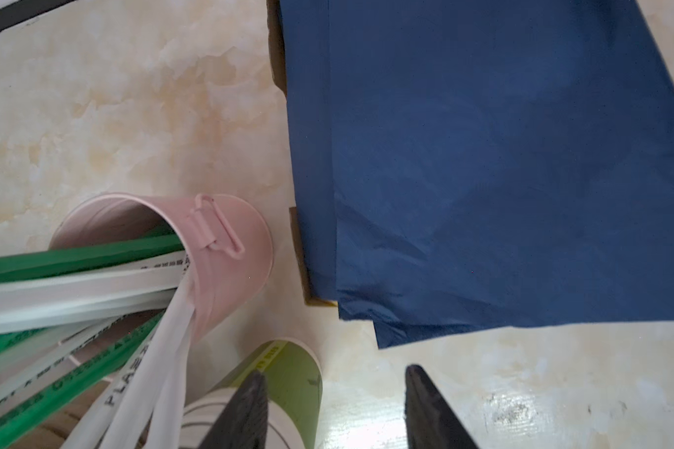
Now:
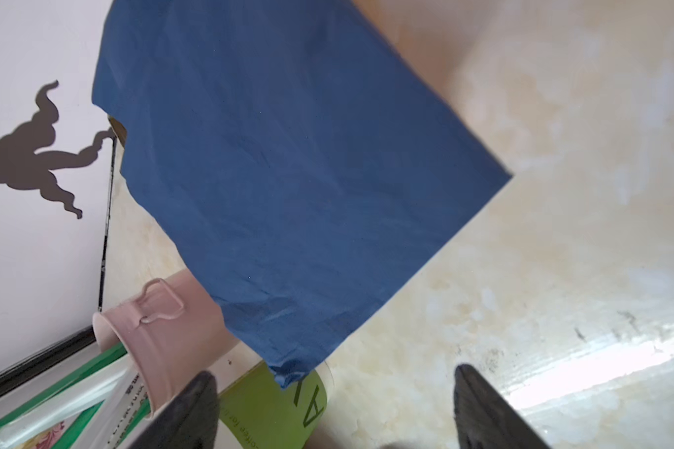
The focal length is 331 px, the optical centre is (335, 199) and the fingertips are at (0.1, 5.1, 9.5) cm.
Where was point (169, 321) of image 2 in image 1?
[227, 260]
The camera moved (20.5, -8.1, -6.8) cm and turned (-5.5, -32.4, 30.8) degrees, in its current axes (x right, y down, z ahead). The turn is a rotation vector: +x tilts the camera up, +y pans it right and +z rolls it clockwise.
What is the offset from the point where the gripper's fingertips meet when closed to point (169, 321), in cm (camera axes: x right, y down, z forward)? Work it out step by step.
Same point in image 1: (227, 260)
Lens distortion: small
With the camera's turn undone = (227, 260) rotated by (5.5, 32.4, -30.8) degrees = (449, 224)
Shift in x = 449 - 169 = 280 px
Pixels from centre = 449 - 335 = 114 px
Depth = (focal length × move right - pixels from centre × move ahead) / shift = (331 × 20.5 - 114 × (-6.8)) / 280 = (6785.5 - (-775.2)) / 280 = 7560.7 / 280 = 27.0 cm
Right of the camera ≈ -13.5 cm
Down from the camera ≈ 9.3 cm
From the fingertips = (right, down, depth) - fingertips = (-13.5, 9.3, 27.0) - (0.1, 5.1, 9.5) = (-13.6, 4.2, 17.5) cm
Would closing now pinch that exact spot? no
